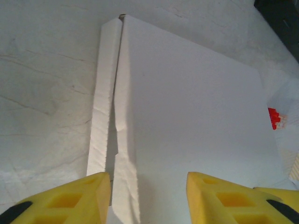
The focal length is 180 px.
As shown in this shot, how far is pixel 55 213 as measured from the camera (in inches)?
2.27

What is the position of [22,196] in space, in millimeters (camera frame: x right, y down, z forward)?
(-89, 60, 130)

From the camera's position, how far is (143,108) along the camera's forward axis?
0.122m

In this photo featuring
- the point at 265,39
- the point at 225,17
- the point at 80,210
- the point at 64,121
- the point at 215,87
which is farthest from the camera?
the point at 265,39

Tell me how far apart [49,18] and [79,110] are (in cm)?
6.4

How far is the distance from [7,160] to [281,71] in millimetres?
424

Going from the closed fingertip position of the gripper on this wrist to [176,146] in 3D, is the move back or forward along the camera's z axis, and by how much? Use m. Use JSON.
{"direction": "forward", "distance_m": 0.042}

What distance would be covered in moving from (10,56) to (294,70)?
476mm

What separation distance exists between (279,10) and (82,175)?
30.1cm

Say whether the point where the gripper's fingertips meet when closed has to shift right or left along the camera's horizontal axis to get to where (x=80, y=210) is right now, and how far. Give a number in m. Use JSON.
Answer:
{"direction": "left", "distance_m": 0.022}

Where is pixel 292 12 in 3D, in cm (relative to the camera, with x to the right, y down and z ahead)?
(18.4, -12.7, 23.0)

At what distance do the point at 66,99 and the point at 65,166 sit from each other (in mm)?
53

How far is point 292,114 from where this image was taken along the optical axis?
43.5 centimetres

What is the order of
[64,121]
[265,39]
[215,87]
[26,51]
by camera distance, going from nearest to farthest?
[26,51]
[64,121]
[215,87]
[265,39]

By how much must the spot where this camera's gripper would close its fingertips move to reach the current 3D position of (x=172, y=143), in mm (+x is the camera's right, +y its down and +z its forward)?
(18, -13, 40)

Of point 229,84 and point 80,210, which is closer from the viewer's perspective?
point 80,210

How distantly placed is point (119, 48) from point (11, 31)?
0.207 ft

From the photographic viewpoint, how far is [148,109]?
0.405 ft

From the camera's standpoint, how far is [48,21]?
115mm

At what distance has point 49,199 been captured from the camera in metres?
0.065

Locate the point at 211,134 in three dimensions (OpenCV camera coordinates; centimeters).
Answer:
(5.8, 2.0, 16.3)

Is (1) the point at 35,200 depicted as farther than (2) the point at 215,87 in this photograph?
No

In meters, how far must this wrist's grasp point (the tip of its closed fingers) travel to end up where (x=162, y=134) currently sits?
0.042

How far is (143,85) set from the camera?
0.124 metres

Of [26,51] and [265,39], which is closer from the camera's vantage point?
[26,51]

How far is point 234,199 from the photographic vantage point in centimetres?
7.1

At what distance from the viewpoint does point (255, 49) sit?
0.267 meters
